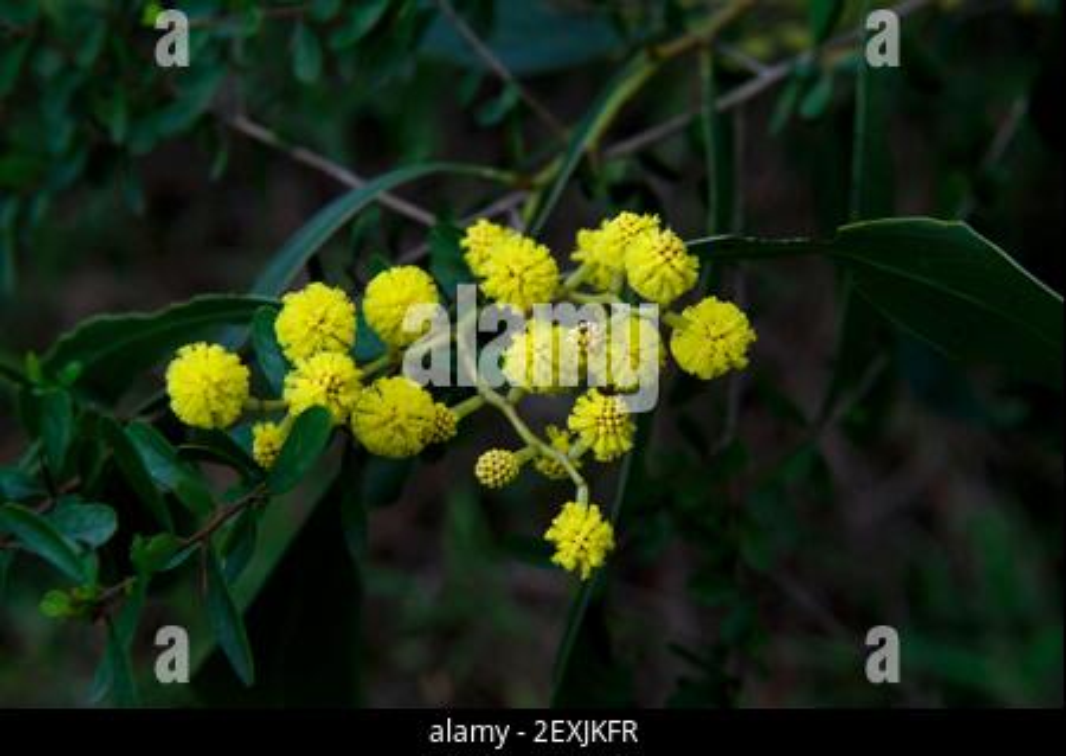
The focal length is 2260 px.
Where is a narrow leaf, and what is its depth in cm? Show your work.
Pixel: (228, 622)
Endpoints: (207, 553), (249, 686)
Apparent size = √((249 − 207)² + (686 − 553)²) = 139 px
Physical size ≈ 1.5 cm
Depth = focal length × physical size / apparent size = 2260 × 1.5 / 139 = 24.4 cm
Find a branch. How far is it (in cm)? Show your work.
Pixel: (325, 167)
Endpoints: (221, 117), (434, 221)
Apparent size = √((434 − 221)² + (221 − 117)²) = 237 px
Physical size ≈ 3.4 cm
Depth = focal length × physical size / apparent size = 2260 × 3.4 / 237 = 32.4 cm
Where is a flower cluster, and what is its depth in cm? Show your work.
Pixel: (527, 359)
Endpoints: (171, 396), (754, 335)
Apparent size = √((754 − 171)² + (396 − 335)²) = 586 px
Physical size ≈ 6.2 cm
Depth = focal length × physical size / apparent size = 2260 × 6.2 / 586 = 23.9 cm
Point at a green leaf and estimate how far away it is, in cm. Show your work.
Pixel: (593, 593)
Endpoints: (567, 705), (645, 413)
Apparent size = √((645 − 567)² + (705 − 413)²) = 302 px
Physical size ≈ 3.9 cm
Depth = focal length × physical size / apparent size = 2260 × 3.9 / 302 = 29.2 cm
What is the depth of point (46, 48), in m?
0.32
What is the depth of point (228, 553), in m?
0.25
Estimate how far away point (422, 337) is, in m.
0.24
